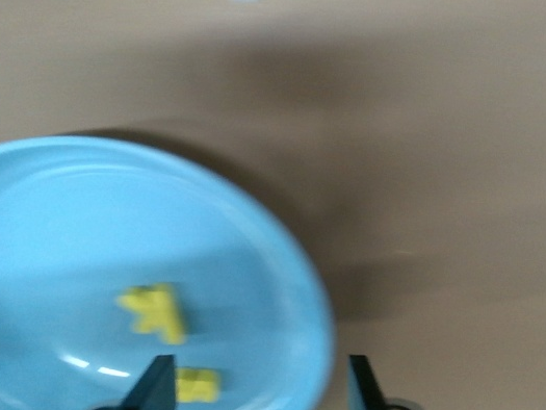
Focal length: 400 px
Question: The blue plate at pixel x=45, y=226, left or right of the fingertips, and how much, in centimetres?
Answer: left by 9.6 centimetres

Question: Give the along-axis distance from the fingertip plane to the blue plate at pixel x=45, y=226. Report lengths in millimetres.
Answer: about 17 millimetres

